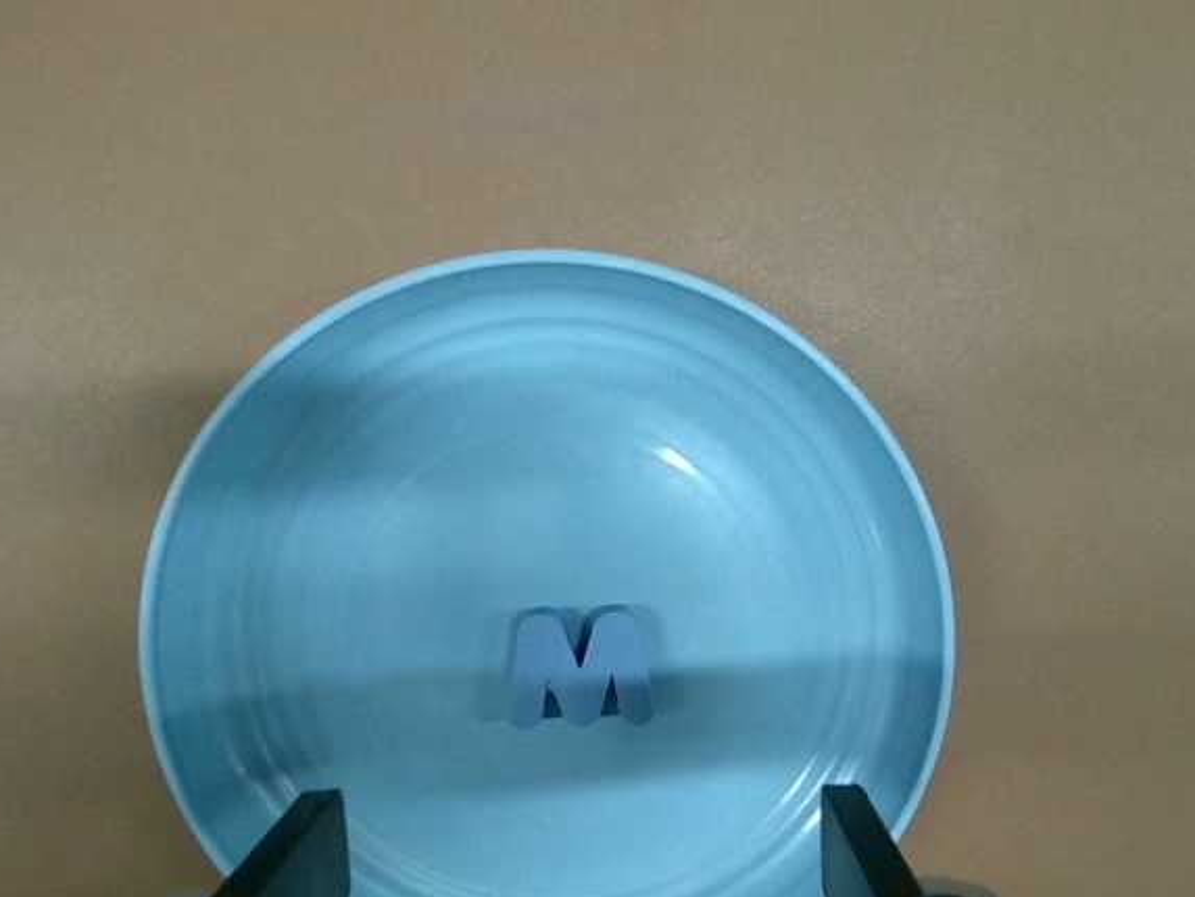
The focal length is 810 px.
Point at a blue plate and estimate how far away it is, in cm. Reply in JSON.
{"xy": [580, 437], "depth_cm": 21.0}
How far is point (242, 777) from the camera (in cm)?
20.8
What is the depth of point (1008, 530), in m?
0.222
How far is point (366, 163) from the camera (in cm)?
20.3
